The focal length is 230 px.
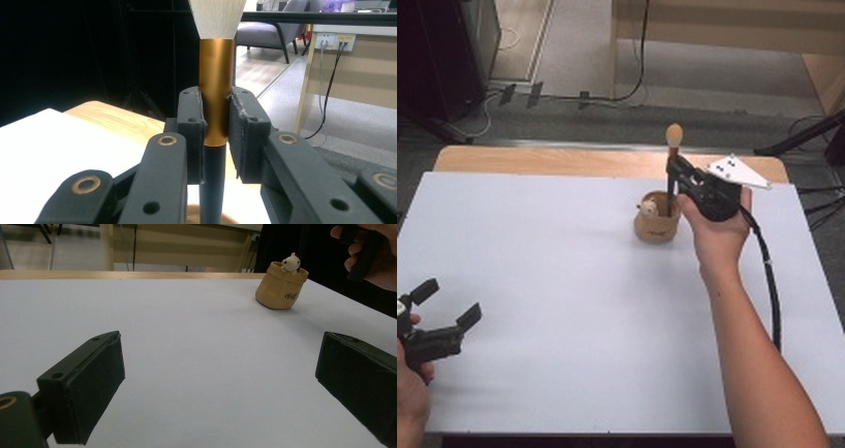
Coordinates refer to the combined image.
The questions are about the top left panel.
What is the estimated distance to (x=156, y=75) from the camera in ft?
4.578

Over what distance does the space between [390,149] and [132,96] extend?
1664mm

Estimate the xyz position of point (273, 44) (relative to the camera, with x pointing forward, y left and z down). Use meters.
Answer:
(3.020, -1.006, -0.904)

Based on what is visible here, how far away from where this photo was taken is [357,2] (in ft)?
4.102

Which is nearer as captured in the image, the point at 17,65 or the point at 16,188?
the point at 16,188

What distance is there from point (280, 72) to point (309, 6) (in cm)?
90.7

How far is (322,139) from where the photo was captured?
1.548m

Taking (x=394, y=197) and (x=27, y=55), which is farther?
(x=27, y=55)

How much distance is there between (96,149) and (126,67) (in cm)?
102.4

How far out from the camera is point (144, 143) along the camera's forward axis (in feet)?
1.300

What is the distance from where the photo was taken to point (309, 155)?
0.066 m

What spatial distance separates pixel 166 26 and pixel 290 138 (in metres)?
1.270

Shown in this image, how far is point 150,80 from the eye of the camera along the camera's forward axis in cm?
142.1

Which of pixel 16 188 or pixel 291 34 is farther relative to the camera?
pixel 291 34

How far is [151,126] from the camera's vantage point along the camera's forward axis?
0.451 metres

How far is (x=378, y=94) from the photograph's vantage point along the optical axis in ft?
3.716

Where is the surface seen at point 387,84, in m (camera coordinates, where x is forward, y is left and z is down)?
(1.094, -0.923, -0.137)
